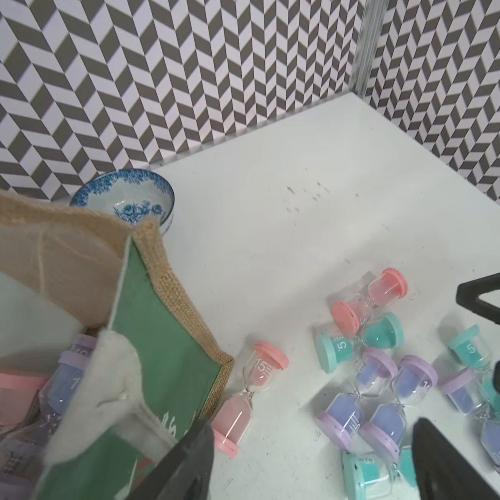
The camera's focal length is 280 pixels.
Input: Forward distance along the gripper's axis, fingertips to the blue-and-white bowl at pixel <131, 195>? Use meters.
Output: 0.355 meters.
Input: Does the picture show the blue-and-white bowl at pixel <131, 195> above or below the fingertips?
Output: Above.
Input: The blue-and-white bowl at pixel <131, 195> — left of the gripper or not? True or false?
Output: True
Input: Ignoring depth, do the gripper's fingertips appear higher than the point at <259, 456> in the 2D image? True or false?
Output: True.
